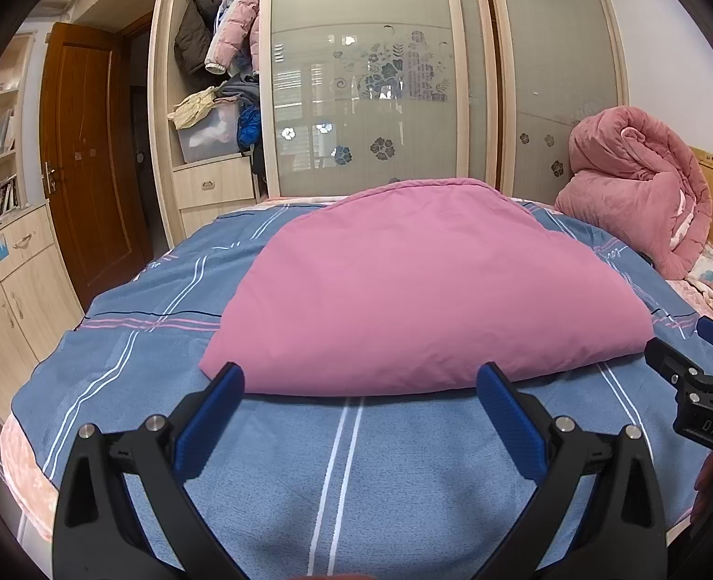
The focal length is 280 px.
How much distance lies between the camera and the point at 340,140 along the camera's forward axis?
3.237ft

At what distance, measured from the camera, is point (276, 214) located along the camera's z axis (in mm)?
805

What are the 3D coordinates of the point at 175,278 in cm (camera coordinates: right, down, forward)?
(-34.4, -2.0, 45.8)

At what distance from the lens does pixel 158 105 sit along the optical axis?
2.807ft

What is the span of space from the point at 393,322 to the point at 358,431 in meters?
0.10

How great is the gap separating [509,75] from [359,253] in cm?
116.2

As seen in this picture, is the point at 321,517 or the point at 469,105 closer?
the point at 321,517

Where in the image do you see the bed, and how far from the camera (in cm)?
(128, 359), 26.4 cm

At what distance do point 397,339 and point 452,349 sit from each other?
0.05m

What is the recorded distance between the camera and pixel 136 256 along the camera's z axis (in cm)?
172.4

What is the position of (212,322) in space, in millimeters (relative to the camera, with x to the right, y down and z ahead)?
(-188, 43, 336)

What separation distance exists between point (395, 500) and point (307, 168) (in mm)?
1108

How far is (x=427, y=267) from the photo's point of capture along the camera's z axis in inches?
10.56

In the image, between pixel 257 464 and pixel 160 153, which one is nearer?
pixel 257 464

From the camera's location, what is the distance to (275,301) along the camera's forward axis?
27.9 centimetres

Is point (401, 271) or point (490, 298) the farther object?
point (401, 271)

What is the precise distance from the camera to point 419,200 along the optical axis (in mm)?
386

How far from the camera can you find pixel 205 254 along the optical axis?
1.687 feet
